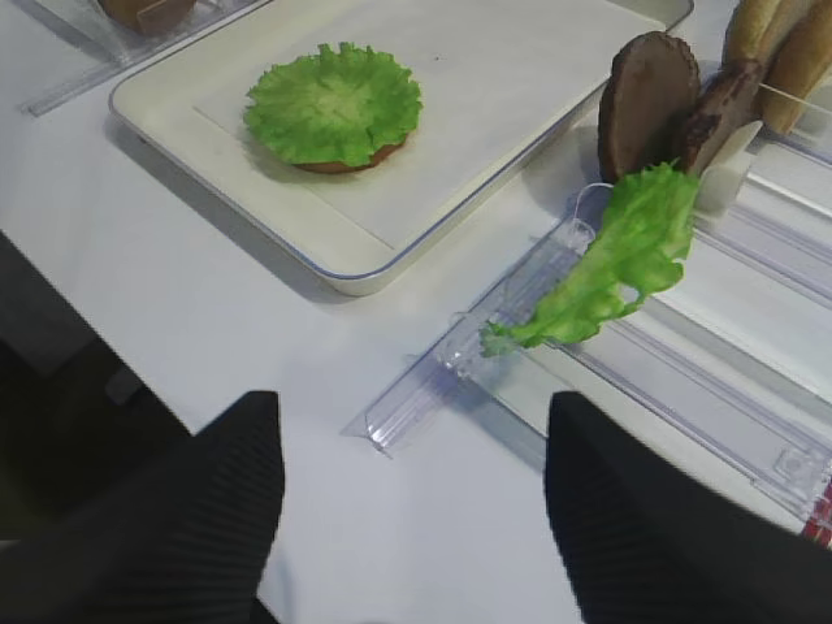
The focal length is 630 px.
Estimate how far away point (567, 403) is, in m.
0.111
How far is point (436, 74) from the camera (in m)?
0.463
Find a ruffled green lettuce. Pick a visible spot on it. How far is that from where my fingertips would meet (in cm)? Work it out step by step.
Where the fingertips would meet: pixel (417, 422), depth ≈ 12.2 cm
Ruffled green lettuce: pixel (328, 107), depth ≈ 41.7 cm
Forward = object depth - fingertip depth = 41.7 - 12.2 = 29.5 cm
Right of the fingertips ≈ -6.0 cm
Down from the fingertips ≈ -14.7 cm
Total distance = sqrt(forward^2 + right^2 + down^2) = sqrt(29.5^2 + (-6.0)^2 + (-14.7)^2) = 33.5 cm
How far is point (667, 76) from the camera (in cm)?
34.8
